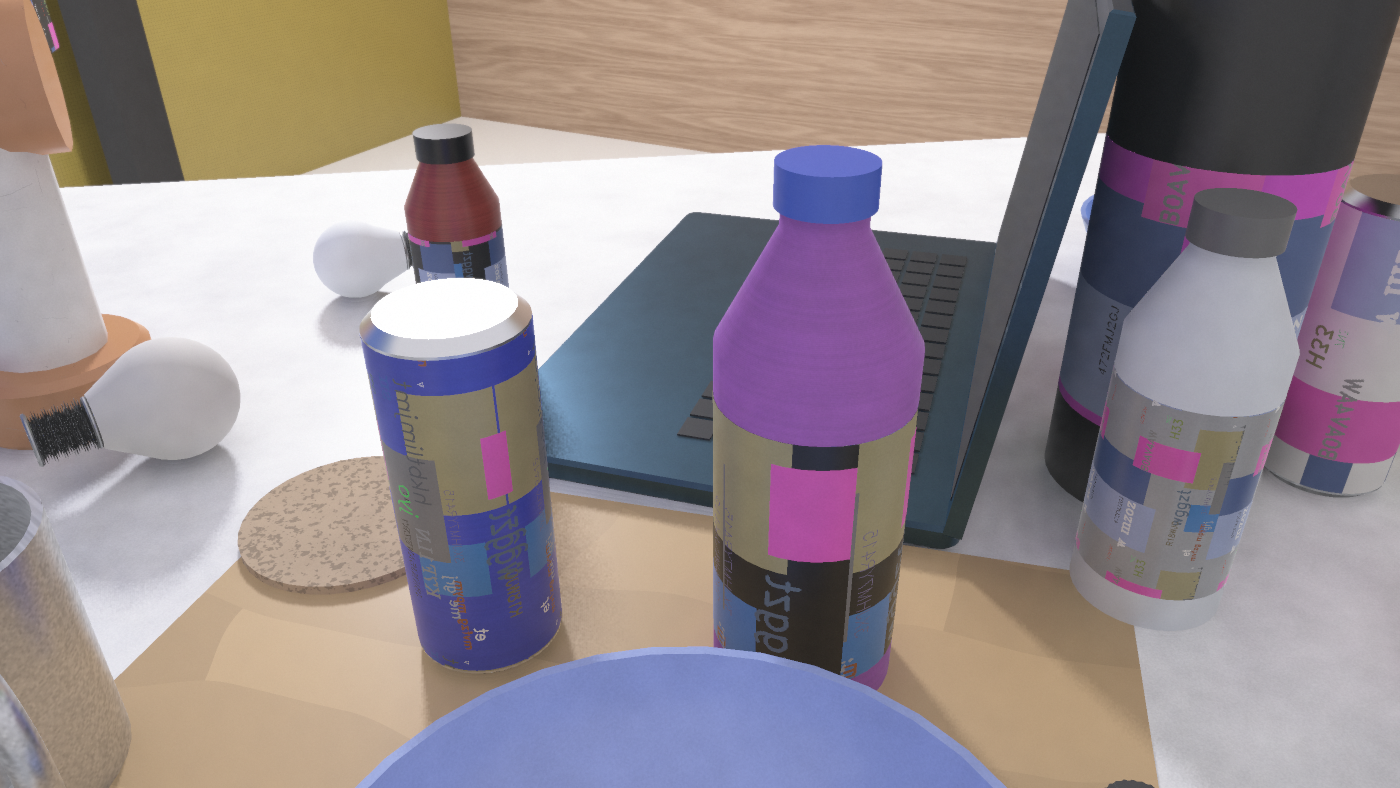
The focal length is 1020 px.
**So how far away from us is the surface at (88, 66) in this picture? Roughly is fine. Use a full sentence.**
The surface at (88, 66) has a depth from the camera of 2299 mm.

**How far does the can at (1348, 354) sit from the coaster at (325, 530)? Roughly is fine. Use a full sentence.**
The actual distance between the coaster at (325, 530) and the can at (1348, 354) is close to 434 mm.

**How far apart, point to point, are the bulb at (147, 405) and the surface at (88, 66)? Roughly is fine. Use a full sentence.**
The bulb at (147, 405) and the surface at (88, 66) are 2295 mm apart.

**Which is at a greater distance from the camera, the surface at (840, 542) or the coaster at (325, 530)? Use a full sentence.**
Of the two, the surface at (840, 542) and the coaster at (325, 530), the farther is the coaster at (325, 530).

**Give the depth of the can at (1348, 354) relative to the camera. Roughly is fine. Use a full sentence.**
In camera coordinates, the can at (1348, 354) has a depth of 421 mm.

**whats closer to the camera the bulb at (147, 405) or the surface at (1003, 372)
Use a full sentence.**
Looking at the bulb at (147, 405) and the surface at (1003, 372), what sits nearer the lens is the surface at (1003, 372).

